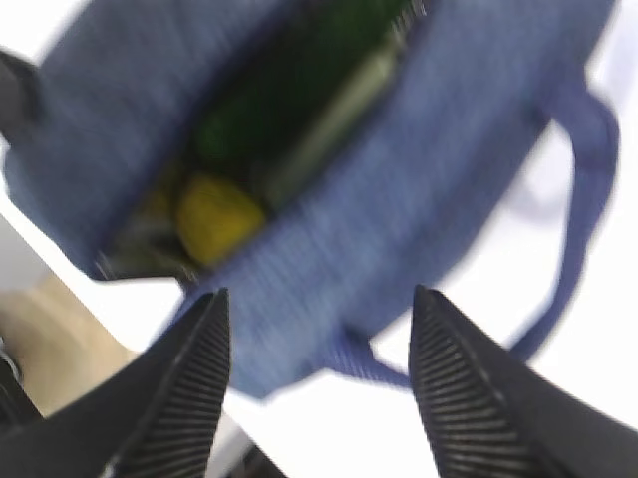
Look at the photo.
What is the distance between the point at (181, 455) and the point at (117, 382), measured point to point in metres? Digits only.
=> 0.017
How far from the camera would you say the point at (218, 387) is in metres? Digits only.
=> 0.109
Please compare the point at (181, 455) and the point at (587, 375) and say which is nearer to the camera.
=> point at (181, 455)
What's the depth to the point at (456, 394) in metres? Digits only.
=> 0.088
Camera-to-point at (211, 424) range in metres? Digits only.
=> 0.105
